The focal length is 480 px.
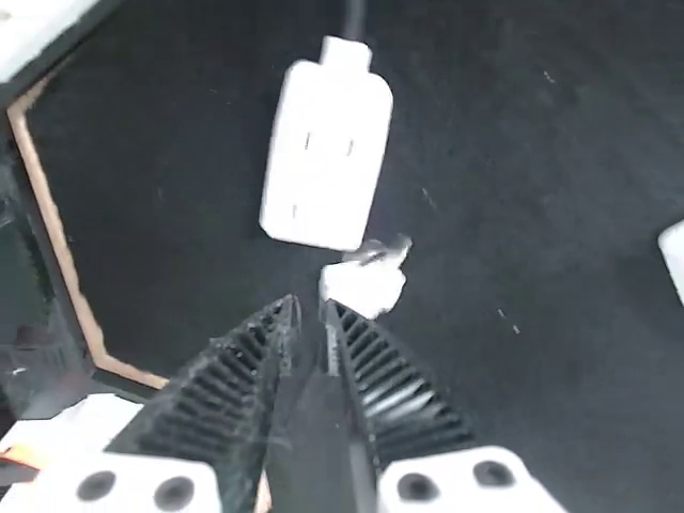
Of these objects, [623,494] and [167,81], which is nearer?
[167,81]

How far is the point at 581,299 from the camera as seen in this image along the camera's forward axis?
0.17 metres

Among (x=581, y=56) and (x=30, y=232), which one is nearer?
(x=581, y=56)

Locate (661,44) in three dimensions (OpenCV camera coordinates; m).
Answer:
(0.092, -0.059, 0.137)

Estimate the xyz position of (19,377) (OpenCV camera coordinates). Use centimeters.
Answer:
(-11.9, 4.7, 18.3)

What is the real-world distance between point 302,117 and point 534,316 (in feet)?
0.36

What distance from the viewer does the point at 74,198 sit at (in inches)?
6.18

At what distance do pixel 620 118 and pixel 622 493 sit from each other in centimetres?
16.9

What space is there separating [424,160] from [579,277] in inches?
2.77

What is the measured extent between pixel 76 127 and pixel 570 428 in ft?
0.69

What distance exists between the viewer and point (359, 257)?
165mm

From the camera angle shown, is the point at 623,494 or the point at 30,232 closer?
the point at 30,232

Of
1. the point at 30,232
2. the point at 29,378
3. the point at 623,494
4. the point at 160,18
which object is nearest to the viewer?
the point at 160,18

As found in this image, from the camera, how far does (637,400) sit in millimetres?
193

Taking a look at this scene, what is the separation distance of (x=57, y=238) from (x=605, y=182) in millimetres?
179

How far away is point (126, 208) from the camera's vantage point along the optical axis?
0.520ft

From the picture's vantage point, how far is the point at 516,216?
0.16 metres

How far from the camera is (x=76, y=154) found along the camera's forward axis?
0.495ft

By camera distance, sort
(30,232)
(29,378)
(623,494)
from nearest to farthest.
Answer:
(30,232) → (29,378) → (623,494)

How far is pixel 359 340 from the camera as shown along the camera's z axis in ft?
0.35

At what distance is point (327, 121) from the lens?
0.427 feet

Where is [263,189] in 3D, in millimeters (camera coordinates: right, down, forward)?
(-24, -20, 156)

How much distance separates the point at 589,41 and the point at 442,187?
0.185 ft
